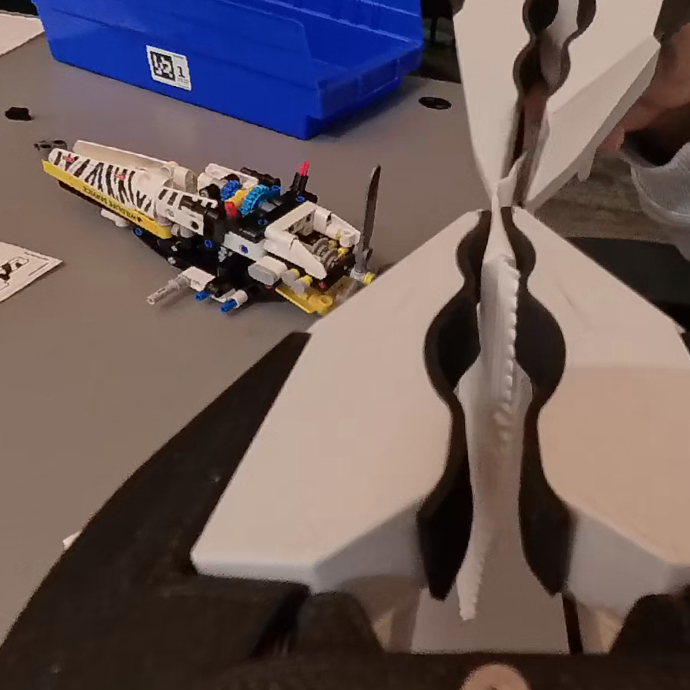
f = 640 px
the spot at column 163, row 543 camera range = 7.6 centimetres
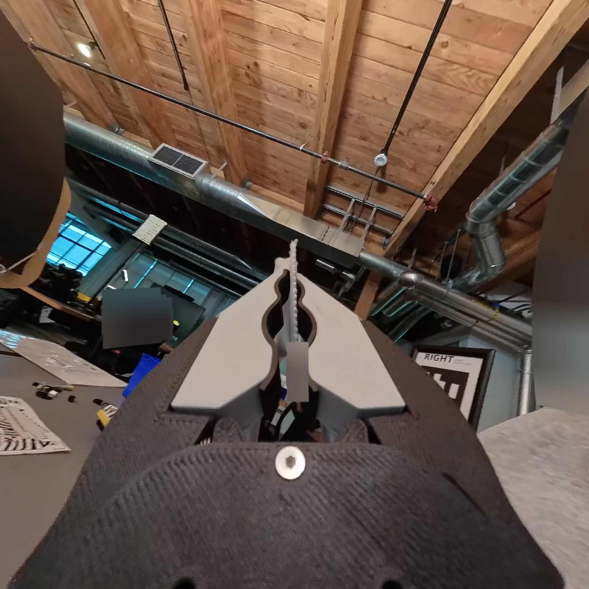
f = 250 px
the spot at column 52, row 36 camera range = 302.9 centimetres
